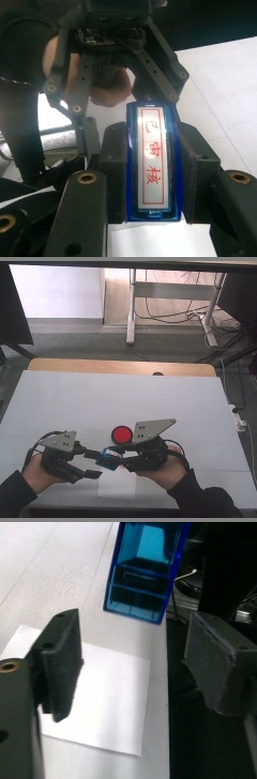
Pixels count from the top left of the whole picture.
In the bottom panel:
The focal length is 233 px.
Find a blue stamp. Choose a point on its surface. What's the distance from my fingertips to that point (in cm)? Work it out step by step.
Where the fingertips would meet: at (129, 640), depth ≈ 10.8 cm
Blue stamp: at (143, 570), depth ≈ 11.3 cm
Forward = object depth - fingertip depth = 11.3 - 10.8 = 0.5 cm
Right of the fingertips ≈ 0.7 cm
Down from the fingertips ≈ -3.4 cm
Straight-line distance = sqrt(forward^2 + right^2 + down^2) = sqrt(0.5^2 + 0.7^2 + (-3.4)^2) = 3.5 cm
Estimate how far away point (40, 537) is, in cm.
37.3
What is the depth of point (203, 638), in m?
0.103
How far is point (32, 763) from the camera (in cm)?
4.8
